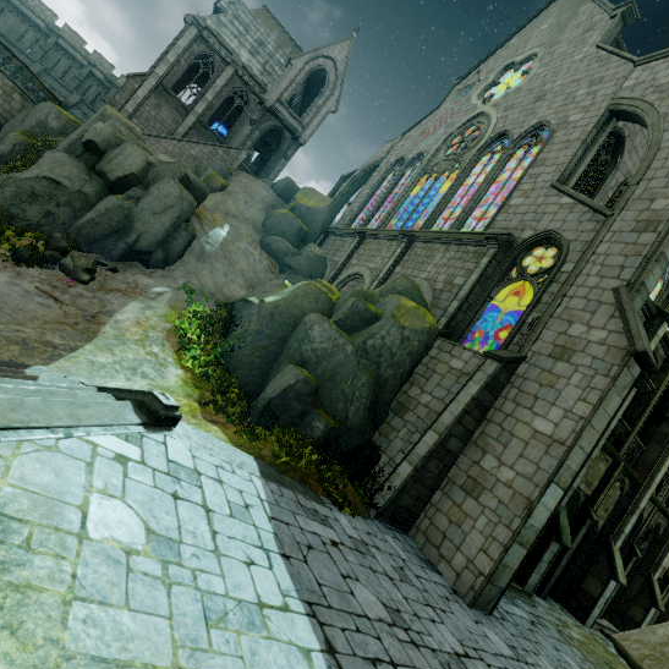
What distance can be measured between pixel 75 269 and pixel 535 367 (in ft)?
50.2

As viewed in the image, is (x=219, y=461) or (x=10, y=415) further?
(x=219, y=461)

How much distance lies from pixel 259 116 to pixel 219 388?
87.8 ft

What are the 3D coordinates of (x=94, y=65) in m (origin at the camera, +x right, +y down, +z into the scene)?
(-25.14, -28.23, 39.68)

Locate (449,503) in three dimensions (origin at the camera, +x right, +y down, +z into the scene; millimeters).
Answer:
(3283, 4813, 11439)

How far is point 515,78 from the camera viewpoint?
26244 millimetres

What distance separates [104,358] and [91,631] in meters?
8.77

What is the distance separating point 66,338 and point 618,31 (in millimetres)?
27094

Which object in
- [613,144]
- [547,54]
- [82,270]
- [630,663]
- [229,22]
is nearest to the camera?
[630,663]

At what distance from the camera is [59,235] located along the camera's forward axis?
14.2m

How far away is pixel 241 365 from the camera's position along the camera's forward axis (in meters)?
14.1

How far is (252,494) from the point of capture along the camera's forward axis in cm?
725

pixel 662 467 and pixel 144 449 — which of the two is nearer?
pixel 144 449

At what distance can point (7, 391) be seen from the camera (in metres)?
5.30

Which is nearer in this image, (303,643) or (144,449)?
(303,643)

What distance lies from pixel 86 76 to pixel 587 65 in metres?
46.2

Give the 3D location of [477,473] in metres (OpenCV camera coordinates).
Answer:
(4.05, 3.94, 11.32)

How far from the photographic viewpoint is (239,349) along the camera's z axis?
47.5 ft

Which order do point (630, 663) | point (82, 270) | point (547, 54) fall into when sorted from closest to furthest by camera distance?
point (630, 663) → point (82, 270) → point (547, 54)

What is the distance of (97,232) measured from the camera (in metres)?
15.5

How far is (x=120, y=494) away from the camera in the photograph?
15.8 ft

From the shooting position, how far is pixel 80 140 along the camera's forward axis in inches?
742

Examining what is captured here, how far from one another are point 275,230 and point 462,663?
23.3 m
